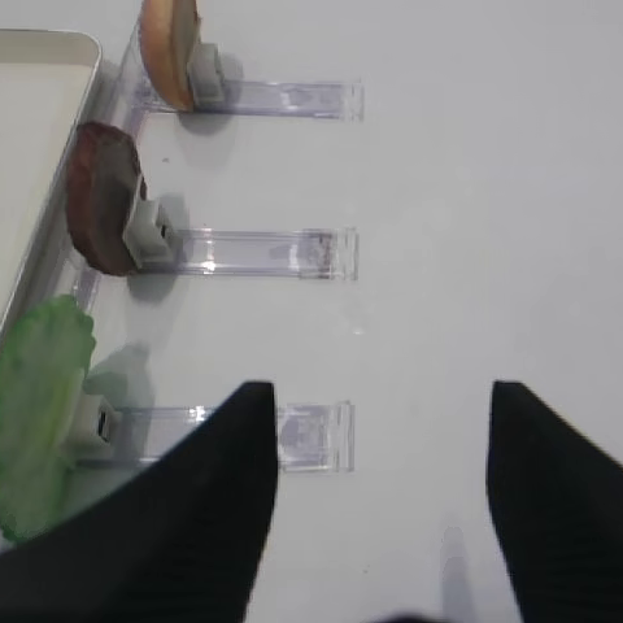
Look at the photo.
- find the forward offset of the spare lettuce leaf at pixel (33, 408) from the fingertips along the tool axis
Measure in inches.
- The spare lettuce leaf at pixel (33, 408): 6 in.
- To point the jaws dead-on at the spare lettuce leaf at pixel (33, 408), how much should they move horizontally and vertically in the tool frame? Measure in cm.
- The in-plane displacement from the gripper axis to the spare lettuce leaf at pixel (33, 408) amounts to 15 cm left and 8 cm down.
